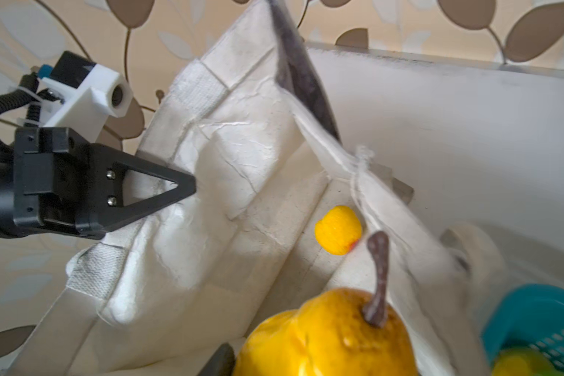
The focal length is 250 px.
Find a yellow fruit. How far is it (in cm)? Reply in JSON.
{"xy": [338, 228], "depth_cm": 33.5}
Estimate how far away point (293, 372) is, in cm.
6.5
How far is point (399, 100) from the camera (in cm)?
47.2
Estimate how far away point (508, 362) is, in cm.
23.8
